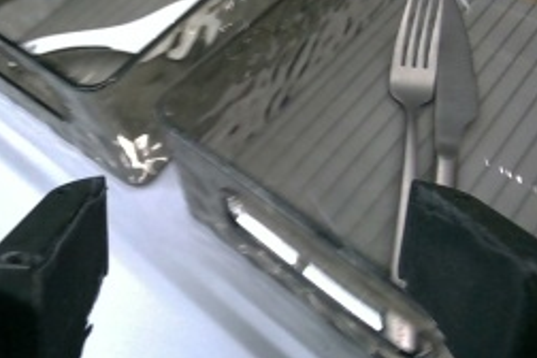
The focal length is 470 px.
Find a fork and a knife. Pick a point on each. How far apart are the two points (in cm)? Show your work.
Fork: at (414, 60), depth: about 26.0 cm
Knife: at (459, 86), depth: about 24.5 cm
Offset across the image: about 2.4 cm
Depth offset = 26.0 - 24.5 = 1.5 cm
Distance = sqrt(offset across the image^2 + depth offset^2) = sqrt(2.4^2 + 1.5^2) = 2.8 cm
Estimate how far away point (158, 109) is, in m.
0.17
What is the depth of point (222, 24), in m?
0.21
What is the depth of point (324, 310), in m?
0.18
